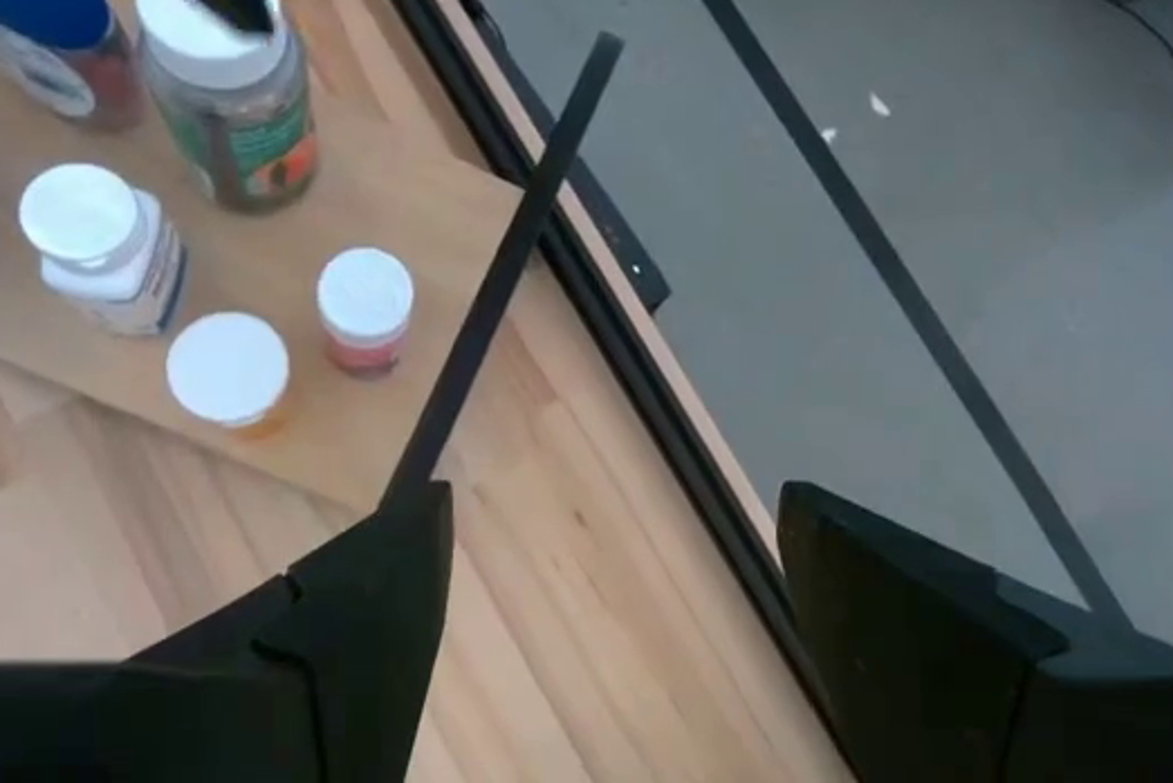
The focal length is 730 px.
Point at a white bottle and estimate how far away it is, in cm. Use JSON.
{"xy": [99, 232], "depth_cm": 27.2}
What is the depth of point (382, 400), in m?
0.365
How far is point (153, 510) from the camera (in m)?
0.369
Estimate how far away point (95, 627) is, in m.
0.351
